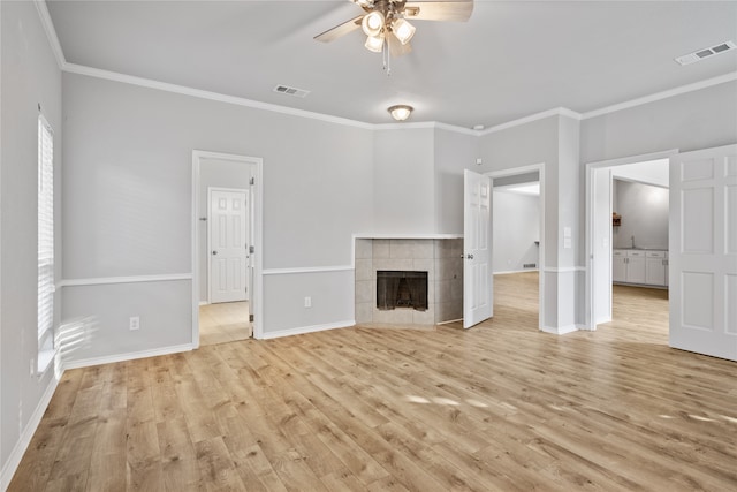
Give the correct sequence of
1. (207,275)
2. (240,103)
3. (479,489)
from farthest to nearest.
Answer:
(207,275)
(240,103)
(479,489)

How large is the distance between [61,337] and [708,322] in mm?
6238

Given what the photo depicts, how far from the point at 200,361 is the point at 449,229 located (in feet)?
11.6

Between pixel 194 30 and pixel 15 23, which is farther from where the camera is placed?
pixel 194 30

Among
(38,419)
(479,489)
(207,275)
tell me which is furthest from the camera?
(207,275)

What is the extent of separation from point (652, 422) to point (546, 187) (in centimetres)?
315

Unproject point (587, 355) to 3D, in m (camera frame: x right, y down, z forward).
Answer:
(2.23, 1.11, 3.99)

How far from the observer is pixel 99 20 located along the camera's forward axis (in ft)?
9.51

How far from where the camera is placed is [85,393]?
3061 mm

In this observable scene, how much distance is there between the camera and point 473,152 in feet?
19.3

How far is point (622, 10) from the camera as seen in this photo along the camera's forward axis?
110 inches

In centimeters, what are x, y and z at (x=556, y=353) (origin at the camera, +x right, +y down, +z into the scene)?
(196, 111, 408)

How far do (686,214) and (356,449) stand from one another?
13.7 feet

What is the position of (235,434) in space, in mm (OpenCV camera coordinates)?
(-817, 1159, 2408)

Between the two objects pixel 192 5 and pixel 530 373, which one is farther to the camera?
pixel 530 373

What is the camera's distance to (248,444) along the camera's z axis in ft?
7.55

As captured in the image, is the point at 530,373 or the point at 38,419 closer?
the point at 38,419

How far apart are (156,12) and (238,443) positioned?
9.72 feet

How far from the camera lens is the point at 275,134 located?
4.77 m

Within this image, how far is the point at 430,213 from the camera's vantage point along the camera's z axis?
5.35 metres

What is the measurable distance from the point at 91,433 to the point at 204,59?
3.06 meters

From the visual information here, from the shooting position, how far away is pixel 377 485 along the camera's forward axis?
1906 millimetres

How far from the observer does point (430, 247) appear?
532 cm
